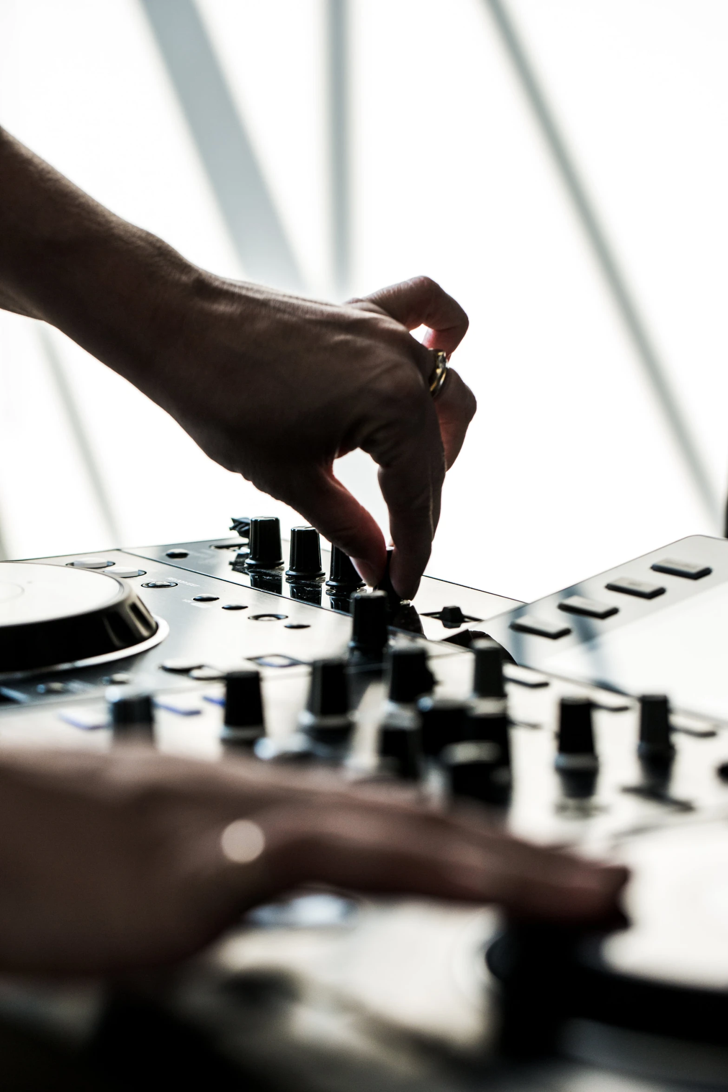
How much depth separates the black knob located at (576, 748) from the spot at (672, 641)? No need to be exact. That's about 10 cm.
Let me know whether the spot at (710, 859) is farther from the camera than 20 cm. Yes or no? Yes
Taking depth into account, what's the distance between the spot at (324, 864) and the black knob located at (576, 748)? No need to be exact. Around 11 cm.
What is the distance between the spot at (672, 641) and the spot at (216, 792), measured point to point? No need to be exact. It comes to 22 cm.
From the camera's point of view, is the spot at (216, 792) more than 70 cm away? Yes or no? No
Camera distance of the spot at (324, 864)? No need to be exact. Approximately 33 cm.
